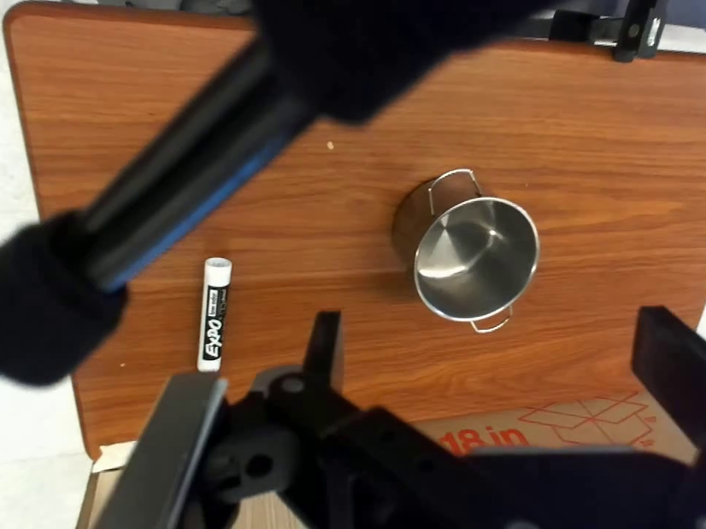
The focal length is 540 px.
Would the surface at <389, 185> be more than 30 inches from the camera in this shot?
No.

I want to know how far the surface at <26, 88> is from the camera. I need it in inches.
Approx. 13.0 inches.

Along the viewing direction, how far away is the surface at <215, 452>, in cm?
Approx. 10.6 centimeters.

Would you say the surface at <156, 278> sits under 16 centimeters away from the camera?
No.

